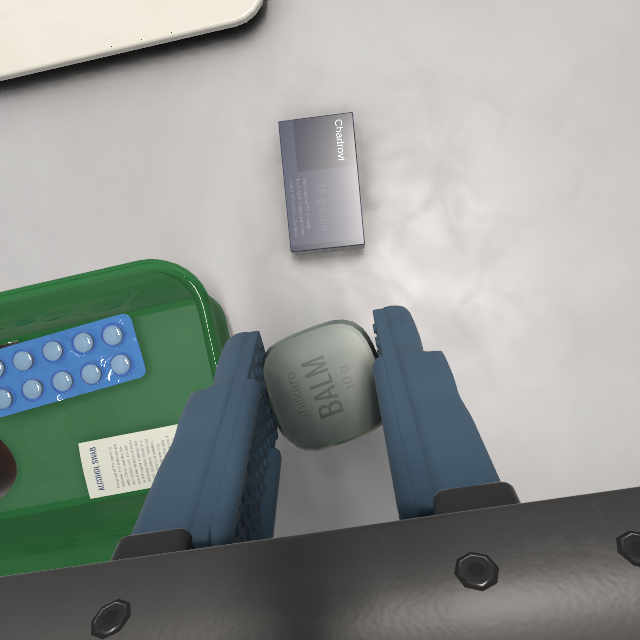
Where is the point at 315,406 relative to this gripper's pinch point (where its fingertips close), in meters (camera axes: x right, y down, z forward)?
(-0.003, 0.012, -0.013)

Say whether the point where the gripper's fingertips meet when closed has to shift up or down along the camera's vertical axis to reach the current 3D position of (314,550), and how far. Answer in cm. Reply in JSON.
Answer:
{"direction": "down", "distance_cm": 1.7}

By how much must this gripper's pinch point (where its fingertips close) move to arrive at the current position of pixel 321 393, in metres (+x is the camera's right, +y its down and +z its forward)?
(-0.001, 0.009, -0.013)

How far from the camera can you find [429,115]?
0.915 ft

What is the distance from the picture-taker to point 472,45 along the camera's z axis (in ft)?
0.904

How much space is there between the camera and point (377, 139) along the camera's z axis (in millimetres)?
282

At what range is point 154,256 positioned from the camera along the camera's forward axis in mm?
295

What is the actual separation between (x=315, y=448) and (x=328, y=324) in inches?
1.37

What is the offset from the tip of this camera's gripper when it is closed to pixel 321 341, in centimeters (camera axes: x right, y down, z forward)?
(-0.1, -0.6, -1.3)

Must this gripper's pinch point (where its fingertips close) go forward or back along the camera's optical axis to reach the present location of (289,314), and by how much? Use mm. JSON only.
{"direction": "forward", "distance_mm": 136}

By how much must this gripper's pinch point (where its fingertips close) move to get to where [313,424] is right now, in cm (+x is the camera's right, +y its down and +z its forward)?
(-0.3, 1.7, -1.4)

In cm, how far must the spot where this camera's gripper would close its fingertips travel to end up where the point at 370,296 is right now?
13.7

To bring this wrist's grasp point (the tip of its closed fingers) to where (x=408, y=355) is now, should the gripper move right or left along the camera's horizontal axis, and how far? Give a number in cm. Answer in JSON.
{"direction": "right", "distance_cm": 1.9}

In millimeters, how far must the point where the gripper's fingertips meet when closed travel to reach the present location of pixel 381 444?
151

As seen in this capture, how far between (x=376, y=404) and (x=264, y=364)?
0.033 m

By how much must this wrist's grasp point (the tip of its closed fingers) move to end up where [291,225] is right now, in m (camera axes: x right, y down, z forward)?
(-0.017, -0.063, 0.114)

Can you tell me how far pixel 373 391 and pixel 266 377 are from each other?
0.100ft

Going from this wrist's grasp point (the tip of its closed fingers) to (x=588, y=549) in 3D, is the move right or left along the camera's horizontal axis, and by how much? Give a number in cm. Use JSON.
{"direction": "right", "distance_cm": 2.9}

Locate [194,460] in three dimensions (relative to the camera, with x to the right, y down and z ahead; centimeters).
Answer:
(-2.5, 2.8, 9.8)

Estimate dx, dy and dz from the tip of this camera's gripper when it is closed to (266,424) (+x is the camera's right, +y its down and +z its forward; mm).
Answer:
(-16, 16, -17)
